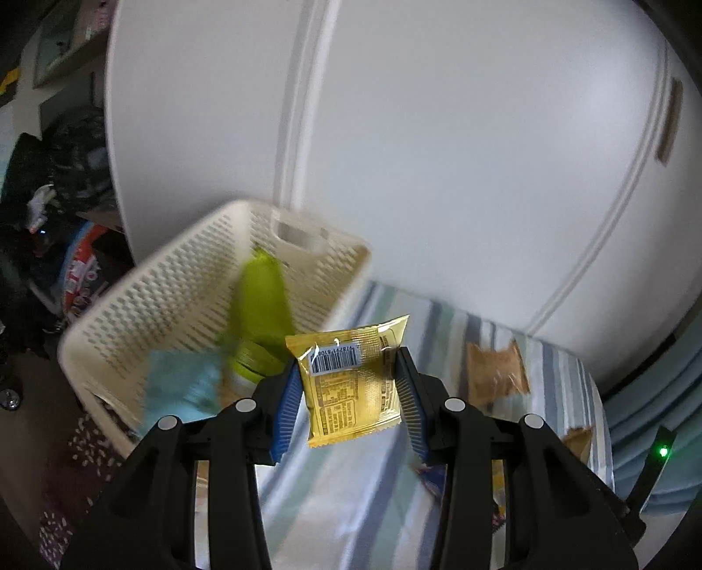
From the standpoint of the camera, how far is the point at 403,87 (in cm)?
22.8

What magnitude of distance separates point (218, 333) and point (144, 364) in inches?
4.02

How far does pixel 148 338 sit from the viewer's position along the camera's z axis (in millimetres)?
237

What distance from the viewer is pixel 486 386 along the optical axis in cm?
28.3

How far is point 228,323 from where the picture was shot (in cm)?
30.4

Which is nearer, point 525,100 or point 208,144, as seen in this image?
point 525,100

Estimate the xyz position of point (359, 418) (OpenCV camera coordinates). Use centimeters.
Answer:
(0.5, 6.1, 11.5)

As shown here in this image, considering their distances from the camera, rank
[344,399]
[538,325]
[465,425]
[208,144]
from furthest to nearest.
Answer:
[538,325] → [208,144] → [344,399] → [465,425]

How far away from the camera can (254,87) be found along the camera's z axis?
0.831 ft

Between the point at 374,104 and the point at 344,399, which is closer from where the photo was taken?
the point at 344,399

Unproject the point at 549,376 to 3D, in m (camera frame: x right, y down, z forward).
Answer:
(0.341, 0.150, 0.344)

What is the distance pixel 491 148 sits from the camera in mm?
245

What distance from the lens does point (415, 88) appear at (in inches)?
8.87

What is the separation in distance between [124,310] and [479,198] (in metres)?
0.41

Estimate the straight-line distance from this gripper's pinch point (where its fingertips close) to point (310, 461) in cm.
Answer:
16.0

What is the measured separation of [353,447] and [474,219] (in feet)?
0.97

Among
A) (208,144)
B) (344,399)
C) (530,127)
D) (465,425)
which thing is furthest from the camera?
(208,144)

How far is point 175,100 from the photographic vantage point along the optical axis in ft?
0.89

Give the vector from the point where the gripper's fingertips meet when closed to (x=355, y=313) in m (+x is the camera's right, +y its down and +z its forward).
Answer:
(0.010, 0.000, 0.230)

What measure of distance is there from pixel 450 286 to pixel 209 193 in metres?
0.40

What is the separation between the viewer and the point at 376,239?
36.5cm

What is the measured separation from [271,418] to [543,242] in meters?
0.38

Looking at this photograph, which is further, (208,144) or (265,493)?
(208,144)

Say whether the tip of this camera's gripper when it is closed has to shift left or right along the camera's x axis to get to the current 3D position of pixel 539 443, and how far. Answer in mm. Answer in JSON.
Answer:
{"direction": "right", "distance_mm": 52}

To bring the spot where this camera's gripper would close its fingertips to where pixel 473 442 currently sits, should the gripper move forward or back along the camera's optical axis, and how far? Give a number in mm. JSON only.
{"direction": "back", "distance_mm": 74}

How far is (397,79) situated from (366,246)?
193mm

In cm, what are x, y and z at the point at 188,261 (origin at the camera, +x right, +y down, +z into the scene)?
(-18.0, -3.0, 26.8)
